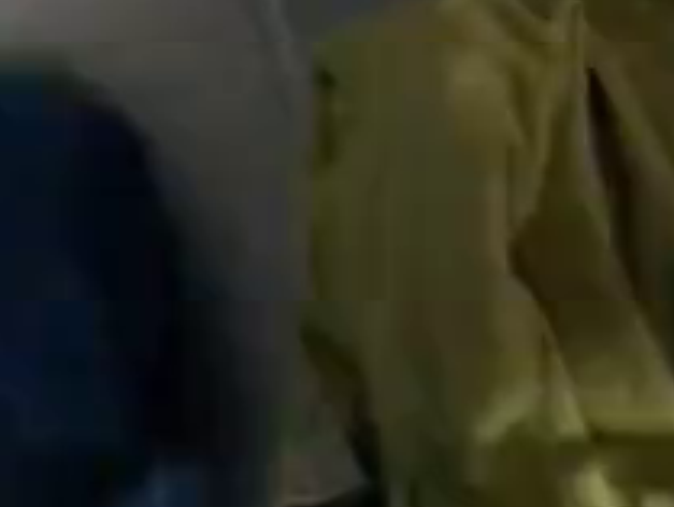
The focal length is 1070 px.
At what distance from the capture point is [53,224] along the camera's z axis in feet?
0.751

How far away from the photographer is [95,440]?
0.233 metres

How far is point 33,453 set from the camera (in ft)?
0.771

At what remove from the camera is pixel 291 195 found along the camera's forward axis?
22.1cm

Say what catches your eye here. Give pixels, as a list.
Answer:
- yellow-green garment (624, 259)
